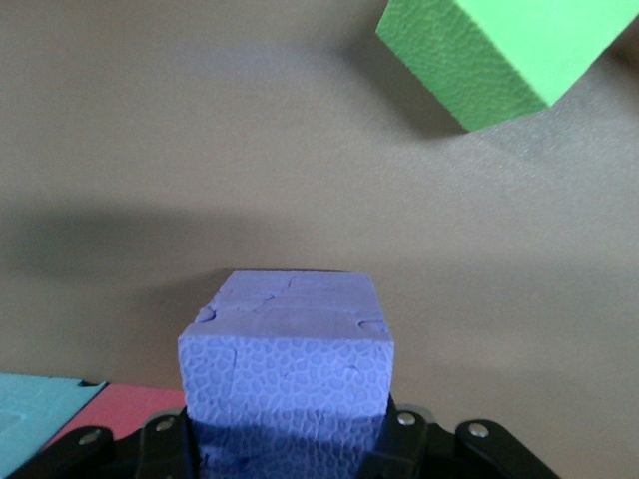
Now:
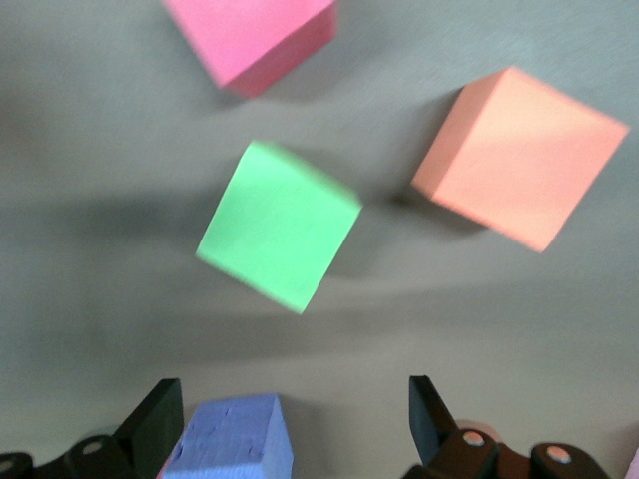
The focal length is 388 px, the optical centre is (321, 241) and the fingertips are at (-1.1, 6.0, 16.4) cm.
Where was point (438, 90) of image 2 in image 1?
out of view
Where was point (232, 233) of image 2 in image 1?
out of view
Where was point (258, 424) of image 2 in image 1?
[359, 299]
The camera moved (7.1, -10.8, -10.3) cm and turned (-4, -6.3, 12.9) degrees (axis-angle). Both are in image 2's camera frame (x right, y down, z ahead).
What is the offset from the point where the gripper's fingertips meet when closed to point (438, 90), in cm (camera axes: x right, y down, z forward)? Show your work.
Match in image 1: out of view, so can't triangulate
Depth by eye ≈ 21.6 cm
Right of the camera = (x - centre x) · depth / focal length = (438 - 321) · 21.6 / 388 = 6.5 cm
Down from the camera = (y - centre y) · depth / focal length = (90 - 241) · 21.6 / 388 = -8.4 cm
From the fingertips = (right, down, depth) - fingertips = (6.5, -8.4, 21.6) - (-1.1, 6.0, 16.4) = (7.6, -14.4, 5.2) cm
Would the fingertips close on that exact spot? no
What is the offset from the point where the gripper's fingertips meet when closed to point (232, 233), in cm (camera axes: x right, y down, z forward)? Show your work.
Match in image 1: out of view, so can't triangulate
Depth by eye ≈ 18.2 cm
Right of the camera = (x - centre x) · depth / focal length = (232 - 321) · 18.2 / 388 = -4.2 cm
Down from the camera = (y - centre y) · depth / focal length = (233 - 241) · 18.2 / 388 = -0.4 cm
From the fingertips = (right, down, depth) - fingertips = (-4.2, -0.4, 18.2) - (-1.1, 6.0, 16.4) = (-3.1, -6.4, 1.8) cm
Would the fingertips close on that exact spot? no
